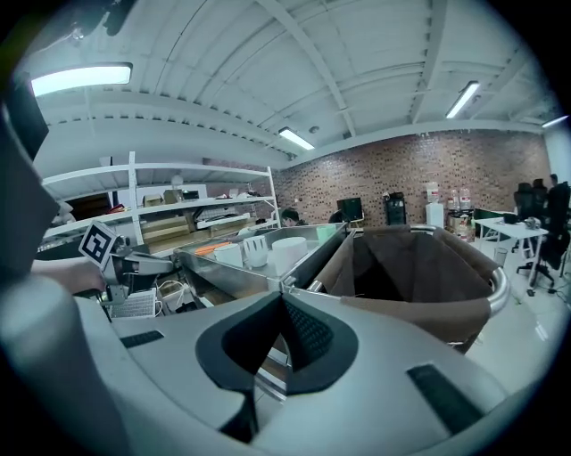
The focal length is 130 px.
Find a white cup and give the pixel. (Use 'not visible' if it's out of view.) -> (288, 254)
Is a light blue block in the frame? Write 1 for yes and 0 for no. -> 0
